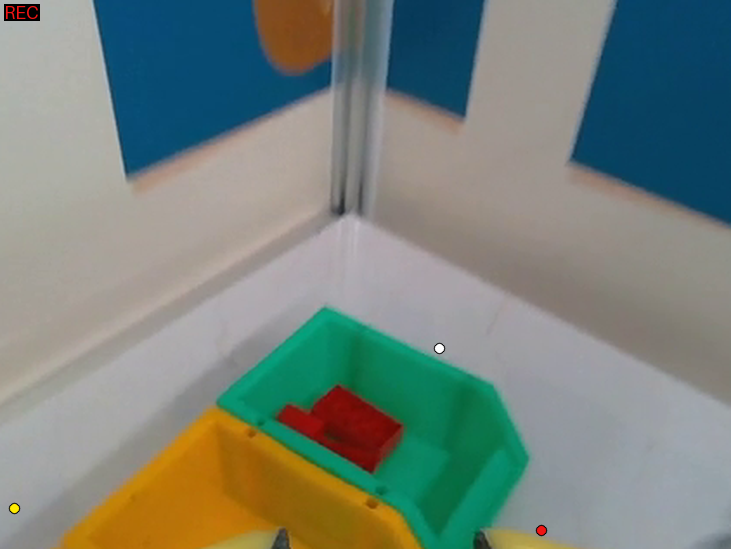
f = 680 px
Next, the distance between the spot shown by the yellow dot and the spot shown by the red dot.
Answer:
36.0 cm.
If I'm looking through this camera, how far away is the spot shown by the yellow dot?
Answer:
45.0 cm.
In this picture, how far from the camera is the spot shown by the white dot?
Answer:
60.0 cm.
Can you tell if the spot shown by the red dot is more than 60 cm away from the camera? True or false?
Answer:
False.
